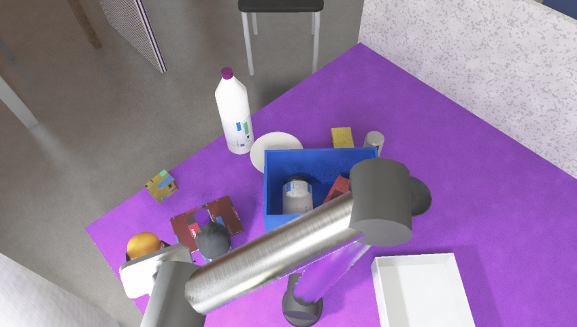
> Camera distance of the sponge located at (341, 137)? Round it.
The sponge located at (341, 137) has a depth from the camera of 123 cm.
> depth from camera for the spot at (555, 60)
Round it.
The depth of the spot at (555, 60) is 101 cm.
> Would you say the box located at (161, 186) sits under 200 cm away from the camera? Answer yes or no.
yes
